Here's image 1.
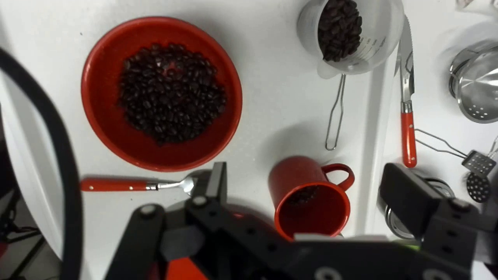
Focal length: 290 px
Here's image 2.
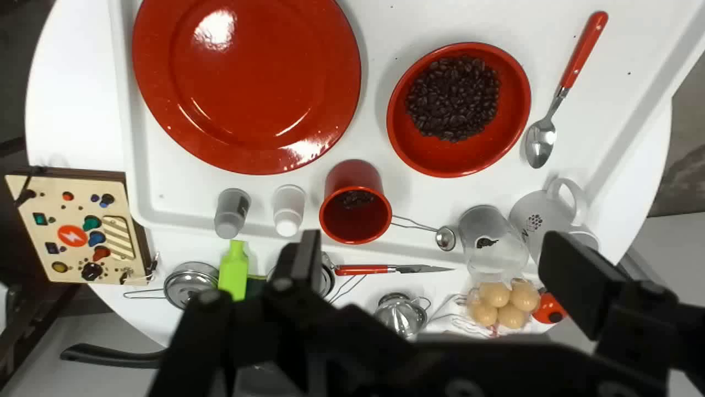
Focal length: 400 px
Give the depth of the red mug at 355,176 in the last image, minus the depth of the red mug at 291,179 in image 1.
16.9 cm.

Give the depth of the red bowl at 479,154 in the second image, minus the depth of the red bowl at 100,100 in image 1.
21.1 cm.

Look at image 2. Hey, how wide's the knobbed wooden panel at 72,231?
14.7 cm.

